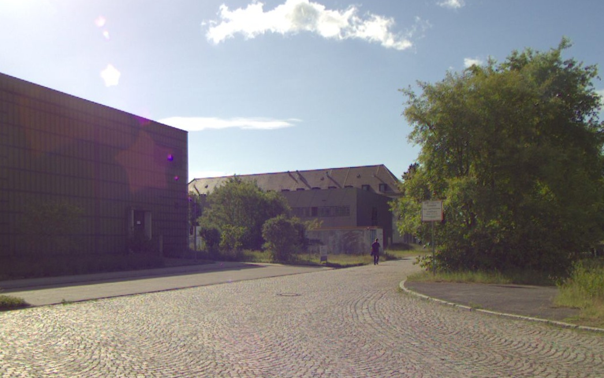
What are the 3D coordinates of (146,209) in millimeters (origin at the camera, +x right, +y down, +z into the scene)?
(-11608, 1399, 41274)

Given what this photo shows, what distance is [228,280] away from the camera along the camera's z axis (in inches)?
793

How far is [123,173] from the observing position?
3928 centimetres

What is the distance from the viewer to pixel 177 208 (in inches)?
1794

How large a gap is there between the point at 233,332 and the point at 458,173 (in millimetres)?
17219

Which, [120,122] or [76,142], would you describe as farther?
[120,122]

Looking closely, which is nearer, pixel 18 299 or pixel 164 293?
pixel 18 299

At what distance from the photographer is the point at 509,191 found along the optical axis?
973 inches

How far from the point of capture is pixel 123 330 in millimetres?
9128

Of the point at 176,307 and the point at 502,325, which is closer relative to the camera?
the point at 502,325

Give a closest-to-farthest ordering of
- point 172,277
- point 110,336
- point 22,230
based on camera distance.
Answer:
point 110,336 < point 172,277 < point 22,230

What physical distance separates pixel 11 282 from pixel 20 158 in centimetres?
1500

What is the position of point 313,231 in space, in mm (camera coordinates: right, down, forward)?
(908, 3777, 52719)

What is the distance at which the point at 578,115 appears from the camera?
3274 centimetres

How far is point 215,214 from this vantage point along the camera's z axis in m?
55.0

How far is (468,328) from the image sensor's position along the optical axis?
1054 cm

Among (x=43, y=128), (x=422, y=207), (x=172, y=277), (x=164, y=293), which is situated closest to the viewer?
(x=164, y=293)

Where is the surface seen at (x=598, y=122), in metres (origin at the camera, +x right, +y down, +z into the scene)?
(15.28, -3.21, 33.15)

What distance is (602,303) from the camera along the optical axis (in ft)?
40.5

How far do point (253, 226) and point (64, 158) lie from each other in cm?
2281

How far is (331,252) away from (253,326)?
113 feet

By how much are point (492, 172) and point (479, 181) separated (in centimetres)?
62

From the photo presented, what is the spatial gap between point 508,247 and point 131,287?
14.0 m
